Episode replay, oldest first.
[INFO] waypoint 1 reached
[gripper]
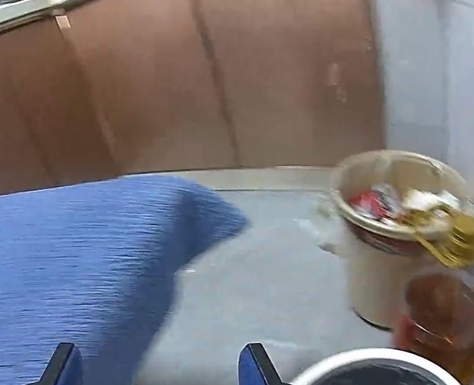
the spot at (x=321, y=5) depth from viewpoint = 868 mm
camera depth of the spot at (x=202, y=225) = 396 mm
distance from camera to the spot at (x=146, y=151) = 1261 mm
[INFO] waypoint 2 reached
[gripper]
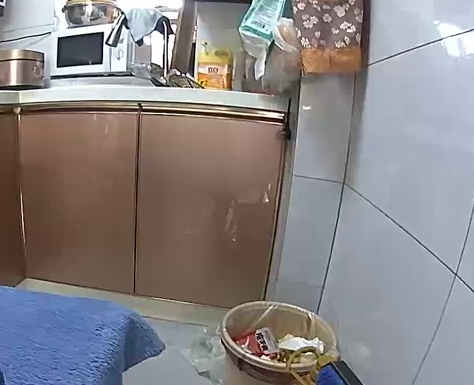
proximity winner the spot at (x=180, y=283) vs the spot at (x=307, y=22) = the spot at (x=307, y=22)
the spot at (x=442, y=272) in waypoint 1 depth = 519 mm
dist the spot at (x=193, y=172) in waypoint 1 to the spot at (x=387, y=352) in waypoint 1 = 969 mm
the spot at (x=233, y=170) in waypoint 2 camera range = 1162 mm
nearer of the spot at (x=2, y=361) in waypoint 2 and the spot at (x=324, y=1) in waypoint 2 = the spot at (x=2, y=361) in waypoint 2
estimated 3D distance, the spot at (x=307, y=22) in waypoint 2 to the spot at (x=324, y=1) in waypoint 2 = 81 mm
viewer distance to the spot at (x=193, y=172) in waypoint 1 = 1265 mm
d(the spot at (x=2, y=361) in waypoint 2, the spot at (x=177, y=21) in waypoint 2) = 1544 mm
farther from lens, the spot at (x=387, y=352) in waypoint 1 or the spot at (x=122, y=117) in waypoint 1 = the spot at (x=122, y=117) in waypoint 1
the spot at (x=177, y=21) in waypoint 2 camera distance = 1540 mm
